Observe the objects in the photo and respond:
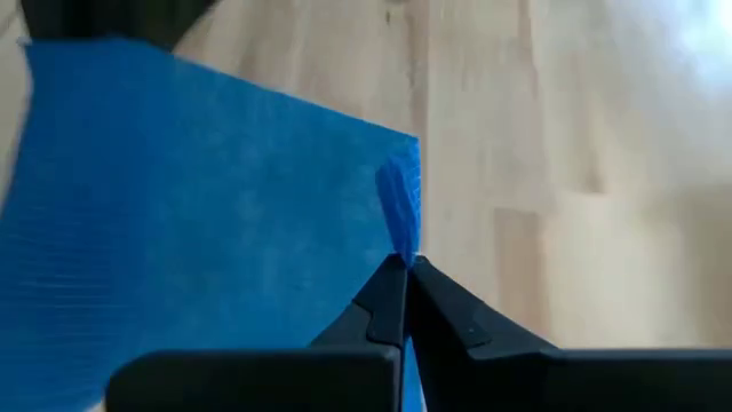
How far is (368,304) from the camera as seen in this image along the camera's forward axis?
7.3cm

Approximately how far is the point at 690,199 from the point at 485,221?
0.561 ft

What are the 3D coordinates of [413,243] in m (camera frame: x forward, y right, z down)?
(0.108, 0.012, 0.010)

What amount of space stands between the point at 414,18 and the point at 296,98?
0.394ft

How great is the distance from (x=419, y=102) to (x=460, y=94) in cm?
3.3

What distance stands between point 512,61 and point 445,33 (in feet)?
0.19

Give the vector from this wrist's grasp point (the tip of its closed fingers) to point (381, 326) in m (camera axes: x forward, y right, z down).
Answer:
(-0.044, -0.009, 0.002)

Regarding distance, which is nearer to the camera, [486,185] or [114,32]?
[114,32]

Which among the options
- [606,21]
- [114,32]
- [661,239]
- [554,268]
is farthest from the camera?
[606,21]

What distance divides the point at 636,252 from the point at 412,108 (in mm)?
178

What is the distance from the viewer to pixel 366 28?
26.7 cm

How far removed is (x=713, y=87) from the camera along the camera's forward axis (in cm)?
32.4

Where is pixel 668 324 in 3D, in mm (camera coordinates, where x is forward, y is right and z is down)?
(231, 187, 74)

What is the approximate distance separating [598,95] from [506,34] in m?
0.09

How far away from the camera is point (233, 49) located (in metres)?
0.24

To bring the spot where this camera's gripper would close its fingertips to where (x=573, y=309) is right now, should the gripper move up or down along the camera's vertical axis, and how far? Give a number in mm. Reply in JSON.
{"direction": "down", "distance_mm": 43}

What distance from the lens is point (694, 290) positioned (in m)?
0.24

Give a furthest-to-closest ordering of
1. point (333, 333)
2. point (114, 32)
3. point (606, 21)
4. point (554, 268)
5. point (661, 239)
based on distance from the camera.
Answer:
point (606, 21), point (661, 239), point (554, 268), point (114, 32), point (333, 333)

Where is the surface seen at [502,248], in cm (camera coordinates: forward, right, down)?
(22.6, 8.0, 2.5)

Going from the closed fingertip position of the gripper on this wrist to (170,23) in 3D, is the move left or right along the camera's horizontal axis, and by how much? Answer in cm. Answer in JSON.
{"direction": "left", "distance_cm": 7.8}

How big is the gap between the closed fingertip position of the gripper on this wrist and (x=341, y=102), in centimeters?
15.9

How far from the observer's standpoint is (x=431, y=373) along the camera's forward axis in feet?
0.25

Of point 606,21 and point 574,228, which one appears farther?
point 606,21

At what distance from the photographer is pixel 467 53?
10.97 inches

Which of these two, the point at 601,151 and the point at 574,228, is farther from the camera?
the point at 601,151

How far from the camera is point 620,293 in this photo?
0.760 ft

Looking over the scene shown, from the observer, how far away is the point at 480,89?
26.8 cm
